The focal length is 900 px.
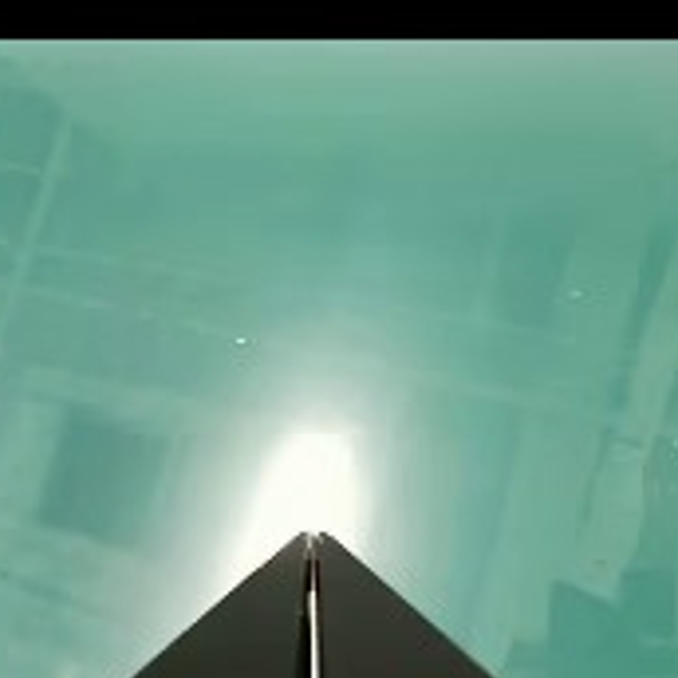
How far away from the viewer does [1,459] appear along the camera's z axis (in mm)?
435

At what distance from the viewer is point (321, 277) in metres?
0.413

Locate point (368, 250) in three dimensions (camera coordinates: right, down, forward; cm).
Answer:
(1.3, -3.9, 41.1)

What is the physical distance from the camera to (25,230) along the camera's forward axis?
466 millimetres

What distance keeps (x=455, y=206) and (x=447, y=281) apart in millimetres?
34

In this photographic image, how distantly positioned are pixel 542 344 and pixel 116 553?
0.695ft

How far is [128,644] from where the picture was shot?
1.293ft

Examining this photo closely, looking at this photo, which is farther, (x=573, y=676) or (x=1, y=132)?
(x=1, y=132)

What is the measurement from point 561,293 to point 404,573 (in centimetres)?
13.2

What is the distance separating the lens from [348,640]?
0.388ft

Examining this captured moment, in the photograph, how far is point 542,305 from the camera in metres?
0.384

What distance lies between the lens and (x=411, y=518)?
0.375 m

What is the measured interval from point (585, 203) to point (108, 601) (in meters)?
0.273

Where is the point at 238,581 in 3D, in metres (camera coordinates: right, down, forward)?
(-0.044, 0.106, 0.387)

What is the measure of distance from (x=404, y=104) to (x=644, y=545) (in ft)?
0.715

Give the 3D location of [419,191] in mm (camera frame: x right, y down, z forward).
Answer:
(35, -65, 412)

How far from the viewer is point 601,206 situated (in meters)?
0.388

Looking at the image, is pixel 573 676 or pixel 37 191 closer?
pixel 573 676

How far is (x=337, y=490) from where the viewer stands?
1.267 ft

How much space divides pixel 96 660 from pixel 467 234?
0.253m
